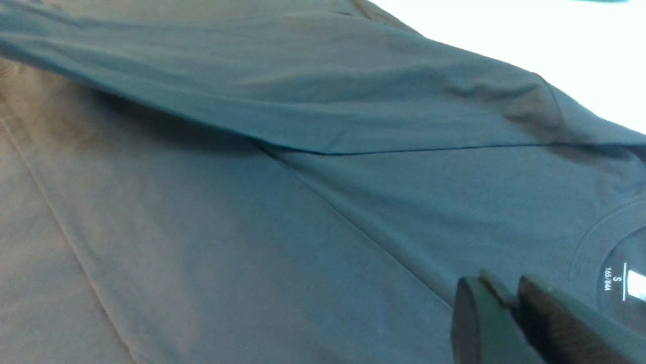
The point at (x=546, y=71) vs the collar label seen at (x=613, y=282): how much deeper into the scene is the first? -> 4.4 inches
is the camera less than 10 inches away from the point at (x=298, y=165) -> no
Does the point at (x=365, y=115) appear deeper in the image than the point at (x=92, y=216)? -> yes
